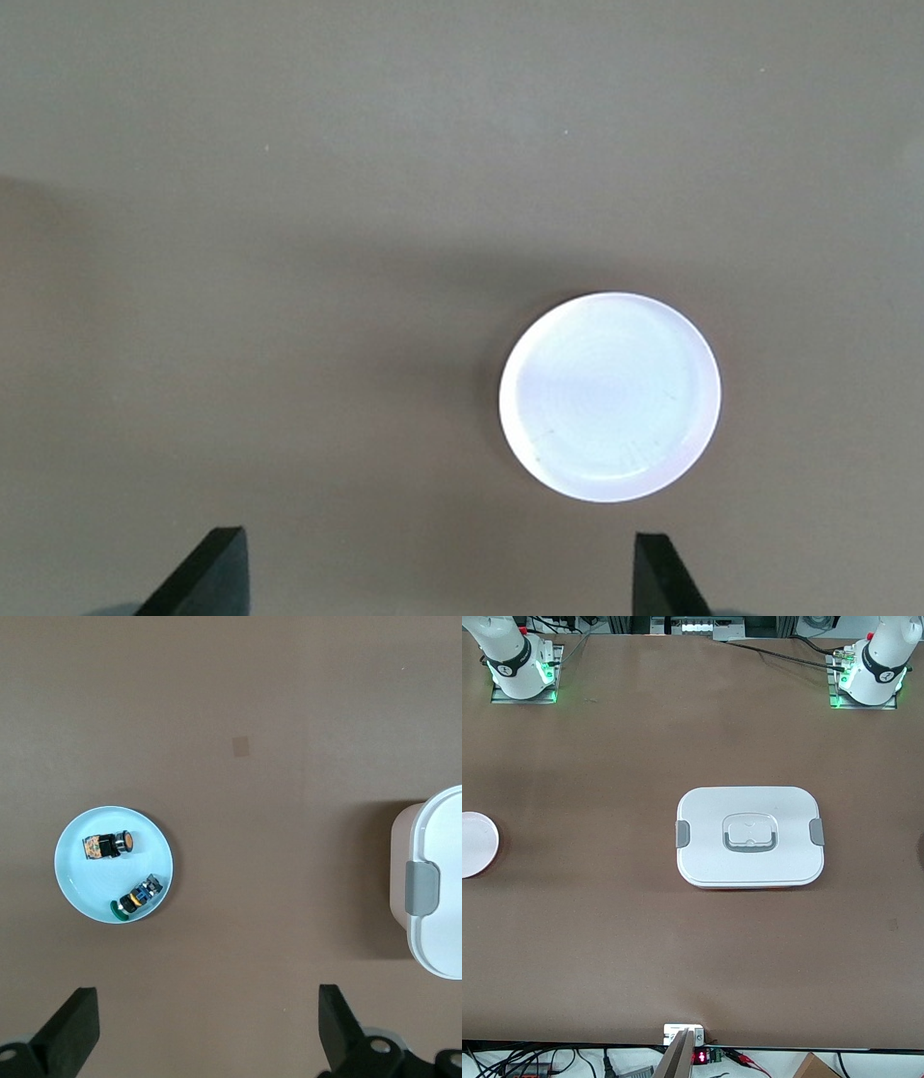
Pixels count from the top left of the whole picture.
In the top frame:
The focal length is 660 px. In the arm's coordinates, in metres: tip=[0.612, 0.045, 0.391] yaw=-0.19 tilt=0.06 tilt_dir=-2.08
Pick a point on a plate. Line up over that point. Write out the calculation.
Plate: at (611, 395)
Where the gripper would land: (481, 297)
Gap right in the picture ≈ 0.109 m
Gap up in the picture ≈ -0.087 m
Picture right, in the arm's axes = (cos(yaw), sin(yaw)) = (cos(-0.19), sin(-0.19)) = (0.982, -0.189)
Picture up, in the arm's axes = (-sin(yaw), cos(yaw)) = (0.189, 0.982)
Move = gap right · picture right + gap up · picture up = 0.109 · (0.982, -0.189) + (-0.087) · (0.189, 0.982) = (0.091, -0.106) m
New position = tip + move = (0.612, 0.045) + (0.091, -0.106) = (0.703, -0.061) m
Length of the move = √(0.091² + (-0.106)²) = 0.140 m
Lined up already (within 0.02 m)? 0.140 ≥ 0.02, so no
